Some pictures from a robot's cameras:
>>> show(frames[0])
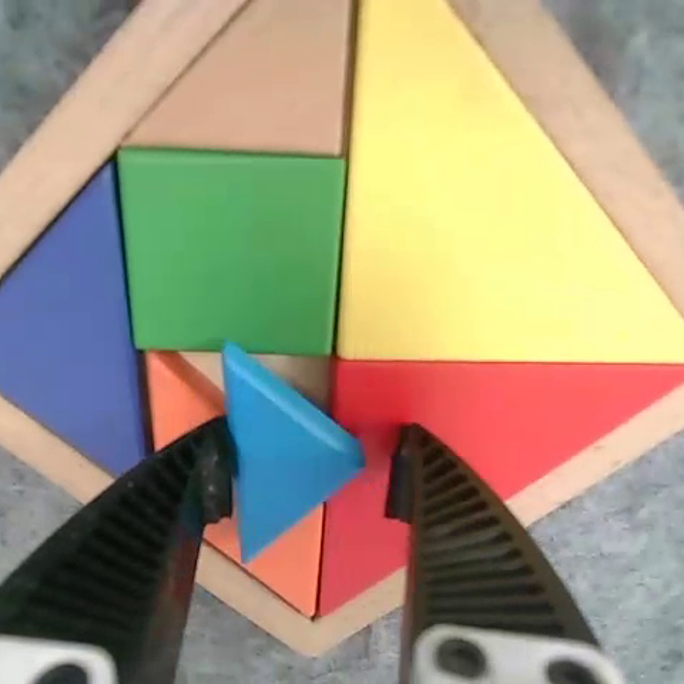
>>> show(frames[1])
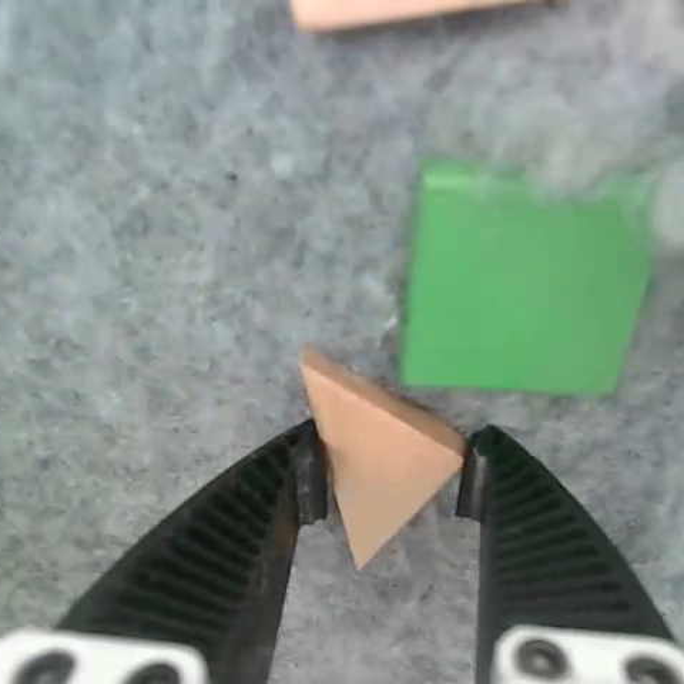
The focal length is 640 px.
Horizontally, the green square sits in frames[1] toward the right.
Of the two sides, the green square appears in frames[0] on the left.
